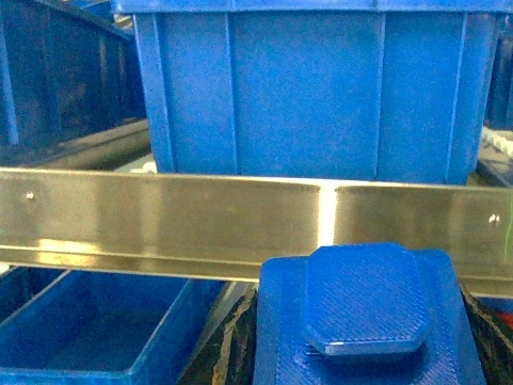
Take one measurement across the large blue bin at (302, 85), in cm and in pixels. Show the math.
Real size: about 31.1 cm
Edges: (144, 82), (487, 89)
Size in pixels = sqrt((487 - 144)^2 + (89 - 82)^2) = 343 px
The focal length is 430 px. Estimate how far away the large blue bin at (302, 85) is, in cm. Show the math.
Distance from the camera = focal length * real size / size in pixels = 430 * 31.1 / 343 = 39.0 cm
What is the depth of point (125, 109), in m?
0.752
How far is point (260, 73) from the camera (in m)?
0.384
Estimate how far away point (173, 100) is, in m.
0.406
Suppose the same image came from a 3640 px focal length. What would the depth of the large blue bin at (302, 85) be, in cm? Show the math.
Distance from the camera = focal length * real size / size in pixels = 3640 * 31.1 / 343 = 330.0 cm
